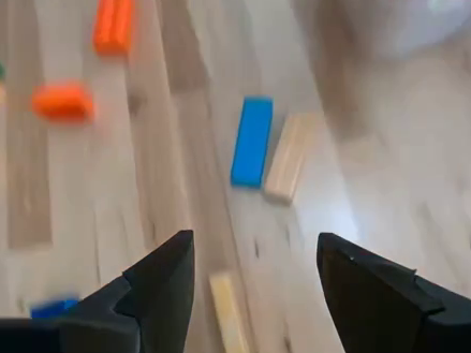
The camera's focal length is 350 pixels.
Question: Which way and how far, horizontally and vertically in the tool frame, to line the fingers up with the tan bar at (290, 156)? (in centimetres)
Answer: Right 4.3 centimetres, down 2.3 centimetres.

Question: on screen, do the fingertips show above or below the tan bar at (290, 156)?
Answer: Below.

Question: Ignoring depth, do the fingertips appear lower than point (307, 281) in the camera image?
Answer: No.

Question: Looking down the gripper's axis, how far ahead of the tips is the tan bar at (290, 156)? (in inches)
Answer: 7.3 inches.

